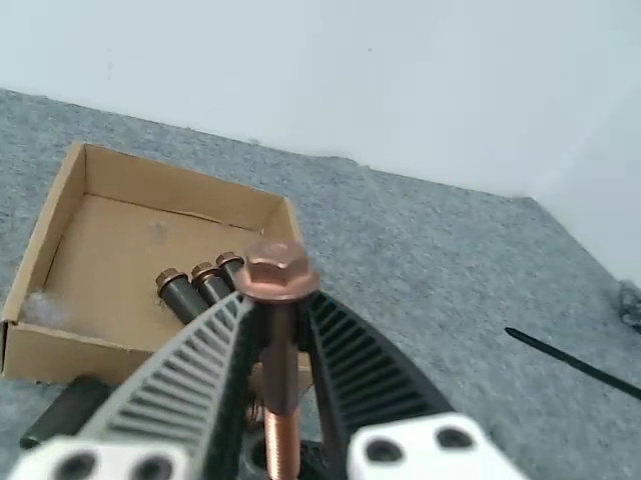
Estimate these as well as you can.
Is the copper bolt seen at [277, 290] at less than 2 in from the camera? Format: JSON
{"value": false}
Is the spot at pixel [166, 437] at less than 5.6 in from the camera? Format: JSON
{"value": true}
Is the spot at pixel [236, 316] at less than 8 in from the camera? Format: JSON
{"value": true}
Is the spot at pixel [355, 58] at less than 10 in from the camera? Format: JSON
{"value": false}
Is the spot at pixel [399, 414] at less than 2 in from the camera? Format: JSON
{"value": false}
